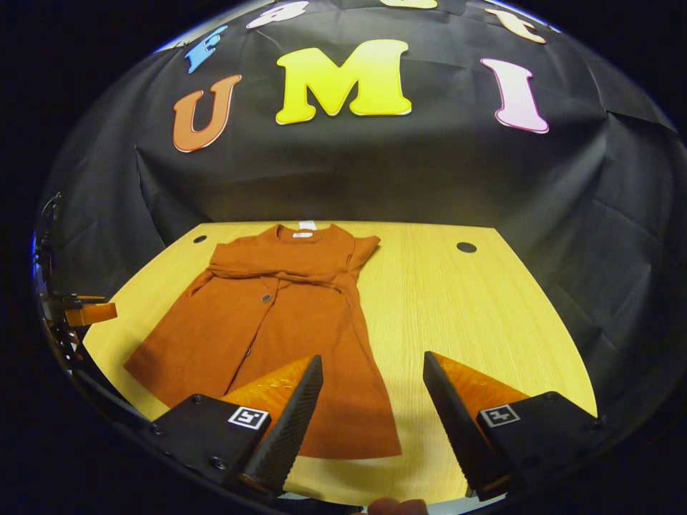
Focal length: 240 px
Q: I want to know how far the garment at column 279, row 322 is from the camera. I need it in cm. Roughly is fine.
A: 36 centimetres
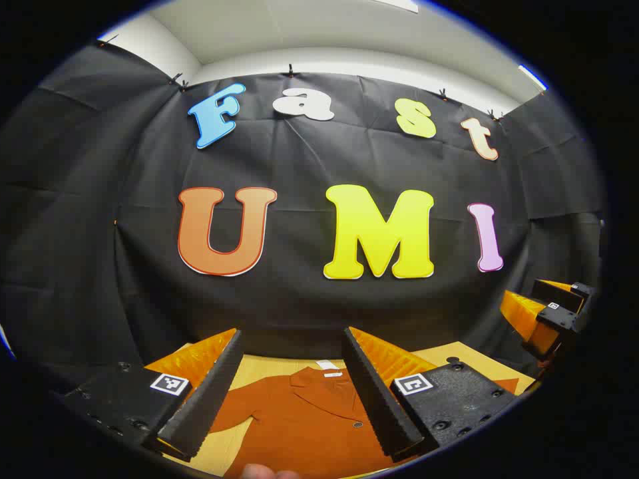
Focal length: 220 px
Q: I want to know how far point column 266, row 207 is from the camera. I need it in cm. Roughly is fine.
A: 59 centimetres
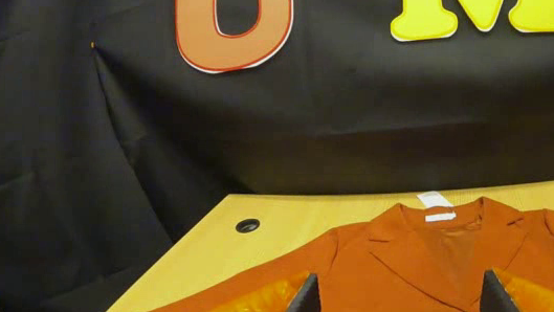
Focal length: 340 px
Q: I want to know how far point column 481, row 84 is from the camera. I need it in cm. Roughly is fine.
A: 46 centimetres
